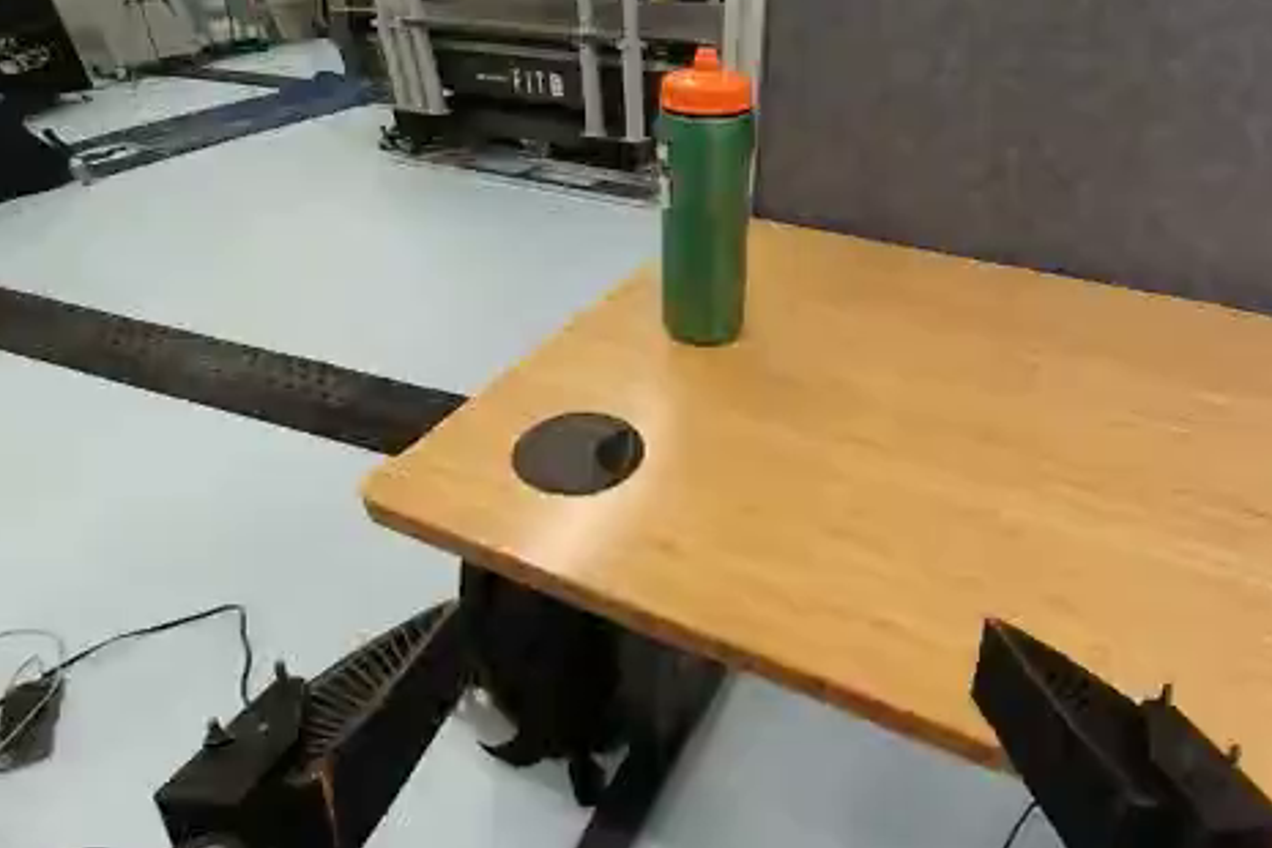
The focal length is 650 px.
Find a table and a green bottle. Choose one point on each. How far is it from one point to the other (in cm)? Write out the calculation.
Table: at (994, 455), depth ≈ 49.2 cm
Green bottle: at (709, 231), depth ≈ 52.5 cm
Difference in the image plane ≈ 28.2 cm
Depth difference = 52.5 - 49.2 = 3.3 cm
Straight-line distance = √(difference in the image plane² + depth difference²) = √(28.2² + 3.3²) = 28.4 cm
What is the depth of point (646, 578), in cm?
39.7
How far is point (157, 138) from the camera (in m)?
3.502
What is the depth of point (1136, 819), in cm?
11.4
